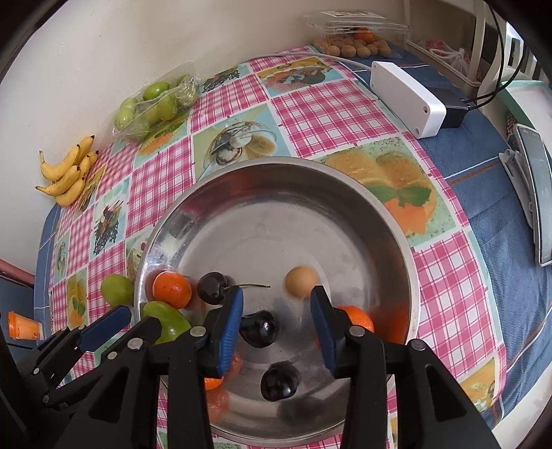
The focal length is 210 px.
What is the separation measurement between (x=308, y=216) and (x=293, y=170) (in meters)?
0.042

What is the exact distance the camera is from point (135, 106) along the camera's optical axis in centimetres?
29.1

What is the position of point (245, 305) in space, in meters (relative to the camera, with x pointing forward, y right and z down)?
(0.175, -0.025, 0.058)

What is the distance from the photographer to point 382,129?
197 mm

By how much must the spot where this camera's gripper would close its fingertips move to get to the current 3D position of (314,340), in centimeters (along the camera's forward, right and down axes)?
(2.2, 3.0, 4.4)

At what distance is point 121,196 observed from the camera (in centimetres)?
28.2

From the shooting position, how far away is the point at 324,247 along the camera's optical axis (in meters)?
0.172

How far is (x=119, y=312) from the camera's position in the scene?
136 millimetres

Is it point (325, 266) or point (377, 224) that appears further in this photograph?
point (325, 266)

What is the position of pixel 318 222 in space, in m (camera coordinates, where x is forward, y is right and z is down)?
(0.178, 0.037, -0.013)

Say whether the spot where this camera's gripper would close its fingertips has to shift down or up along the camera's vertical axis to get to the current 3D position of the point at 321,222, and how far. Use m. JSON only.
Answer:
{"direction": "up", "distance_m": 0.049}

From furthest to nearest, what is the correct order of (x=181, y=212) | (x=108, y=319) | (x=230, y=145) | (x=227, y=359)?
(x=230, y=145)
(x=181, y=212)
(x=108, y=319)
(x=227, y=359)

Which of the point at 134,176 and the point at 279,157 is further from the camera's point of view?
the point at 134,176

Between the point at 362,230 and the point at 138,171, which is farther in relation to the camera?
the point at 138,171

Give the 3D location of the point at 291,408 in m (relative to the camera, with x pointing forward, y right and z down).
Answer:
(0.132, 0.013, 0.140)

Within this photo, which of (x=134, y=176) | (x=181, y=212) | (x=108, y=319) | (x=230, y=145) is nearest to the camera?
(x=108, y=319)

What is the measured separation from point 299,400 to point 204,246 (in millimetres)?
167

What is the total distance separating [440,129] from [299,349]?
292 mm

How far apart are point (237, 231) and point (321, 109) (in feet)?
0.599

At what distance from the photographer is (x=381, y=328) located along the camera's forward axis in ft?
0.431

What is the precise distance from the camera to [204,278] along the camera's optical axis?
0.564 feet

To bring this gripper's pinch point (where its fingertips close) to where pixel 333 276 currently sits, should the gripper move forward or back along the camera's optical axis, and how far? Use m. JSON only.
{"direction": "forward", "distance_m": 0.034}

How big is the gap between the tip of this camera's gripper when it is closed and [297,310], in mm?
43

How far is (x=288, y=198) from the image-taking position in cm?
19.0

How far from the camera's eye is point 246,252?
19.0 cm

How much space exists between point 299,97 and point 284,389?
32.4 cm

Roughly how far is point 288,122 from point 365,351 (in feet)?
0.814
